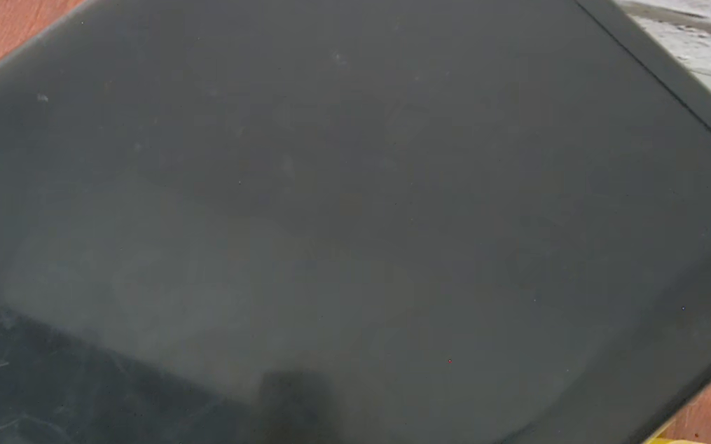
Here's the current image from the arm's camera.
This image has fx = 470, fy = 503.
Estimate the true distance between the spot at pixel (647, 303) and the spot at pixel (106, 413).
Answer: Approximately 13.0 cm
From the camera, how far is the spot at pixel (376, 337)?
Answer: Approximately 11.3 cm
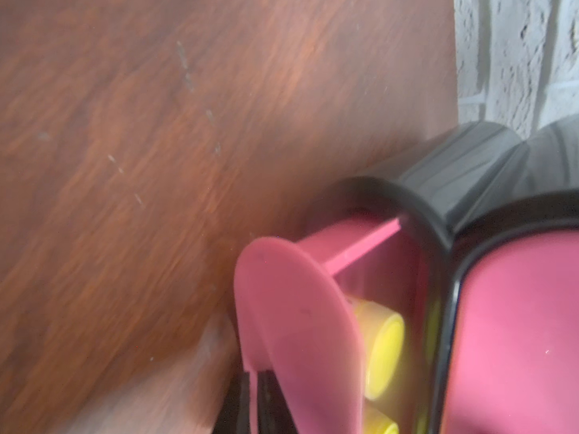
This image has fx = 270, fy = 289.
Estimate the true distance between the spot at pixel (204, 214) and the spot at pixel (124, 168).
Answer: Approximately 2.8 cm
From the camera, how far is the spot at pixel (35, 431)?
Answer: Approximately 5.9 cm
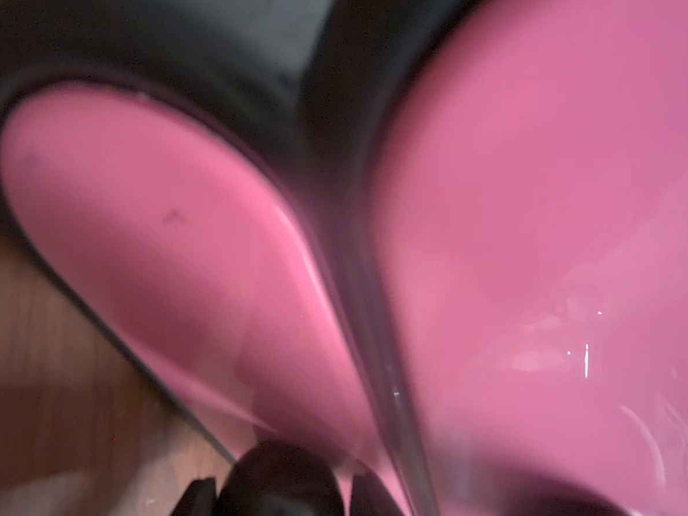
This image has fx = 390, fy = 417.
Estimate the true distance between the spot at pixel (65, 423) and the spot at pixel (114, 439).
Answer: Approximately 1.4 cm
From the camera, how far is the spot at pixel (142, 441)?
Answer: Approximately 9.0 cm
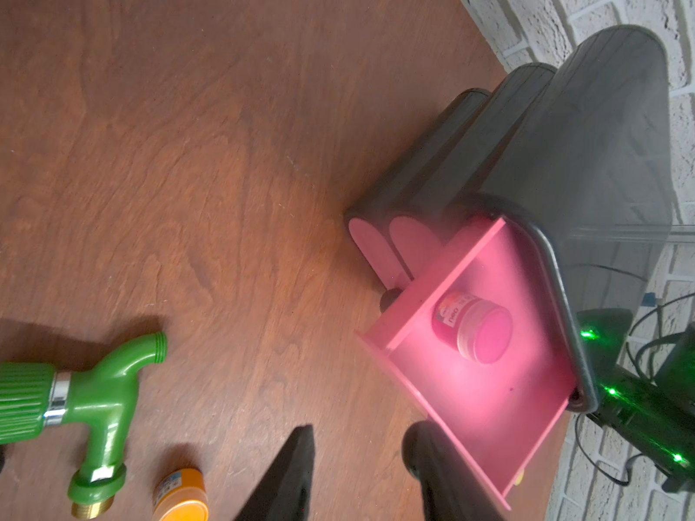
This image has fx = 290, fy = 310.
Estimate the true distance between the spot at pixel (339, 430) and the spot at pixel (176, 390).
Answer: Approximately 16.2 cm
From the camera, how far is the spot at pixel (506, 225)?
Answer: Approximately 15.9 cm
